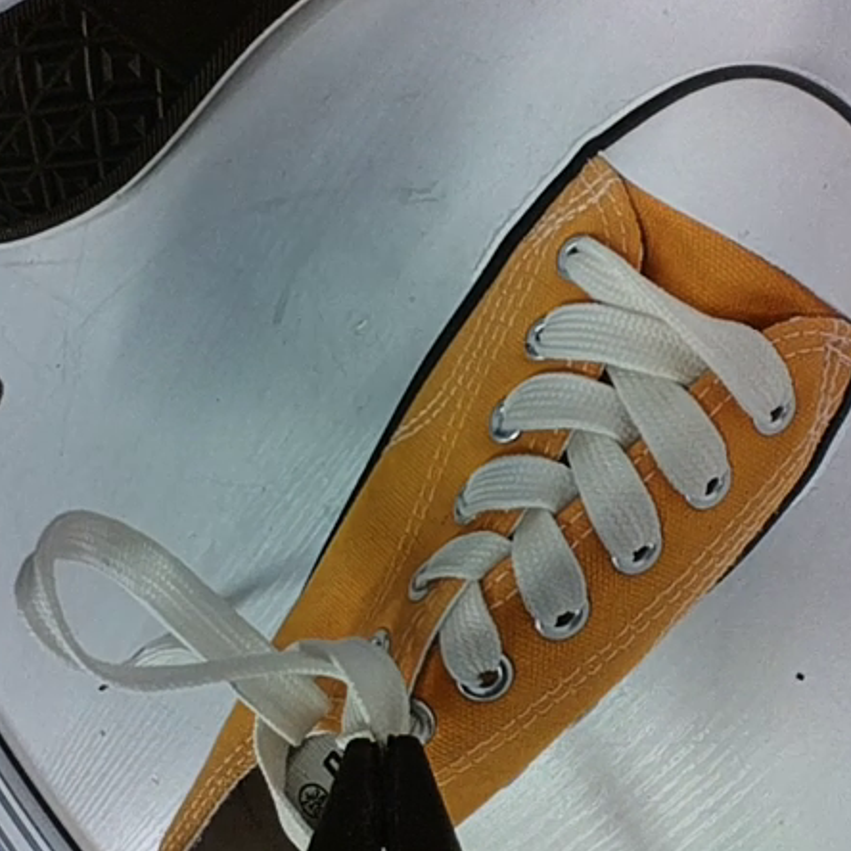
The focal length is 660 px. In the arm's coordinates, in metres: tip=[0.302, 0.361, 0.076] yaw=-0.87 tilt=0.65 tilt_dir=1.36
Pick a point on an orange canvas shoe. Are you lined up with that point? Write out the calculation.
Orange canvas shoe: pixel (641, 382)
Where the gripper would land if lowered vertically: (435, 724)
Error right in the image ≈ 0.033 m
Error up in the image ≈ 0.059 m
Image right, in the arm's axes = (cos(yaw), sin(yaw)) = (cos(-0.87), sin(-0.87)) = (0.645, -0.764)
Image up, in the arm's axes = (-sin(yaw), cos(yaw)) = (0.764, 0.645)
Move = error right × image right + error up × image up = 0.033 × (0.645, -0.764) + 0.059 × (0.764, 0.645) = (0.066, 0.013) m
Goal = tip + move = (0.302, 0.361) + (0.066, 0.013) = (0.368, 0.374) m
Distance to move = √(0.066² + 0.013²) = 0.067 m
Lined up (within 0.02 m)? 0.067 ≥ 0.02, so no
